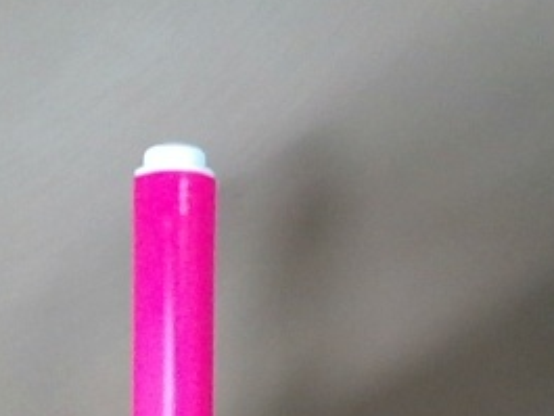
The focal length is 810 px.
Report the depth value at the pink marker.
Roughly 14.1 centimeters.
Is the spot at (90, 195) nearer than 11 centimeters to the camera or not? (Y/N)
N.
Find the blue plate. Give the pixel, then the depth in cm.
I can't tell, because I don't see any blue plate.
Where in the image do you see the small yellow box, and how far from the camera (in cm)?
There isn't a small yellow box in this view.
